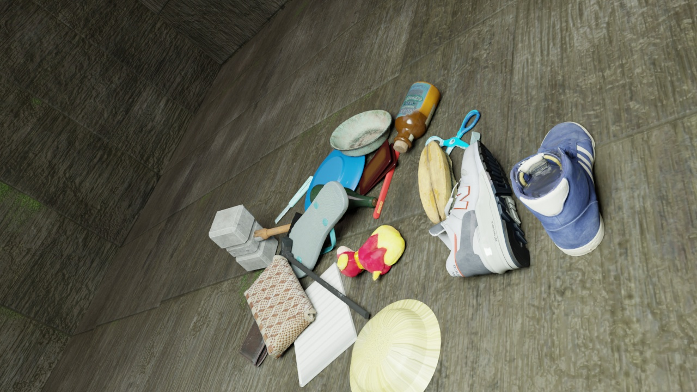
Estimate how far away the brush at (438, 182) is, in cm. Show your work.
Edge pixels: (431, 140), (441, 221)
Actual size across the view: about 14.4 cm
Size in pixels = sqrt((441 - 431)^2 + (221 - 140)^2) = 82 px
Focal length: about 500 px
Distance = focal length * actual size / size in pixels = 500 * 14.4 / 82 = 87.8 cm
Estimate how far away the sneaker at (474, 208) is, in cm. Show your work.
Edge pixels: (469, 146), (505, 272)
Actual size across the view: about 19.9 cm
Size in pixels = sqrt((505 - 469)^2 + (272 - 146)^2) = 131 px
Distance = focal length * actual size / size in pixels = 500 * 19.9 / 131 = 76.0 cm
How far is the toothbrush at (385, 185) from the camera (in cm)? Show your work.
Edge pixels: (396, 151), (375, 219)
Actual size across the view: about 15.0 cm
Size in pixels = sqrt((396 - 375)^2 + (219 - 151)^2) = 71 px
Distance = focal length * actual size / size in pixels = 500 * 15.0 / 71 = 105.6 cm
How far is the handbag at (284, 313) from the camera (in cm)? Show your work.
Edge pixels: (281, 255), (276, 358)
Actual size across the view: about 20.9 cm
Size in pixels = sqrt((281 - 276)^2 + (358 - 255)^2) = 103 px
Distance = focal length * actual size / size in pixels = 500 * 20.9 / 103 = 101.5 cm
